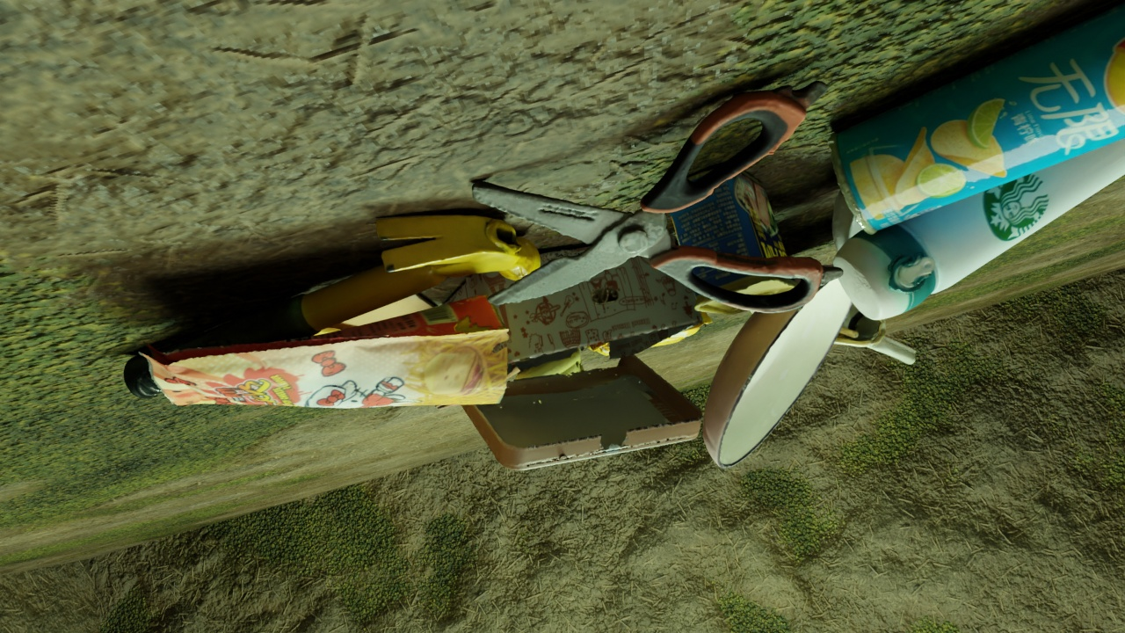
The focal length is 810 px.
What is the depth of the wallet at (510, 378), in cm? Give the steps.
Edges: (438, 409), (518, 366)
Physical span ≈ 11.5 cm
Apparent span = sqrt((518 - 438)^2 + (409 - 366)^2) = 91 px
Depth = focal length * physical span / apparent span = 810 * 11.5 / 91 = 102.4 cm
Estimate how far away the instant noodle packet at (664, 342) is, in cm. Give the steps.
Edges: (595, 352), (711, 319)
Physical span ≈ 14.4 cm
Apparent span = sqrt((711 - 595)^2 + (352 - 319)^2) = 121 px
Depth = focal length * physical span / apparent span = 810 * 14.4 / 121 = 96.4 cm
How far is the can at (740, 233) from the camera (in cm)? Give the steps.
Edges: (701, 201), (741, 313)
Physical span ≈ 8.1 cm
Apparent span = sqrt((741 - 701)^2 + (313 - 201)^2) = 119 px
Depth = focal length * physical span / apparent span = 810 * 8.1 / 119 = 55.1 cm
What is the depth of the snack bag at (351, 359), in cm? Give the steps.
Edges: (146, 363), (508, 349)
Physical span ≈ 22.9 cm
Apparent span = sqrt((508 - 146)^2 + (363 - 349)^2) = 362 px
Depth = focal length * physical span / apparent span = 810 * 22.9 / 362 = 51.2 cm
